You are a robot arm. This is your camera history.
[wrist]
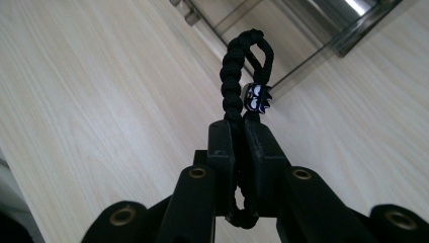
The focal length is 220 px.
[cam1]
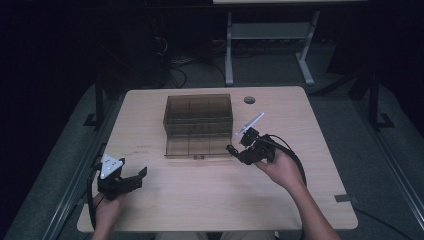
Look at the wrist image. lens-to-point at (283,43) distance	216 mm.
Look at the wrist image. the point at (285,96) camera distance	208 mm.
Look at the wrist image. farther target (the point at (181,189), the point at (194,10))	The point at (194,10).
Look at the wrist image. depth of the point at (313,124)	201 mm.
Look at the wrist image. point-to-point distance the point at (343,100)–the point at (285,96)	54 mm.
